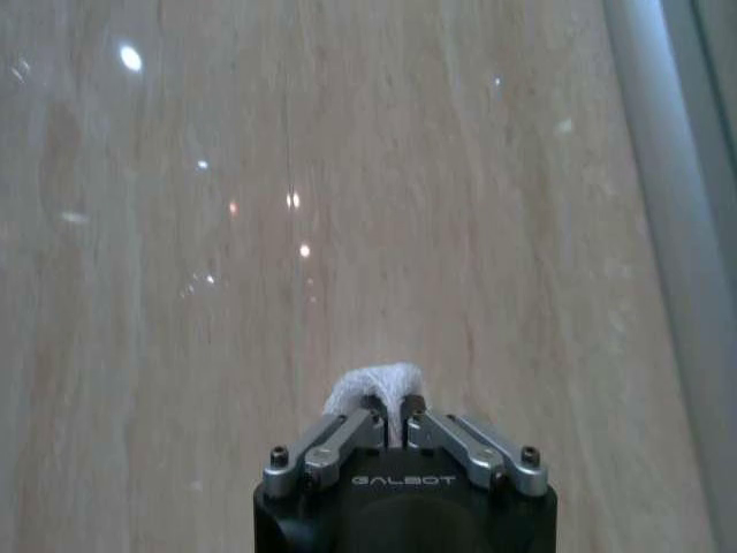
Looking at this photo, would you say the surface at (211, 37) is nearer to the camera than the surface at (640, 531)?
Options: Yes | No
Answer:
No
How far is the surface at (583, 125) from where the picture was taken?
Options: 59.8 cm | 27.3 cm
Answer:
27.3 cm
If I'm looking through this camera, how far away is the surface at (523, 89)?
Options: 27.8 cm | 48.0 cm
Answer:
27.8 cm
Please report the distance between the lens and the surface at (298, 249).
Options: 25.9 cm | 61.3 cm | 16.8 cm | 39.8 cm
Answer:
25.9 cm
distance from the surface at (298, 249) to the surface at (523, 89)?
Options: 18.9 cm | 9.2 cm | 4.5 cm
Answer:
18.9 cm
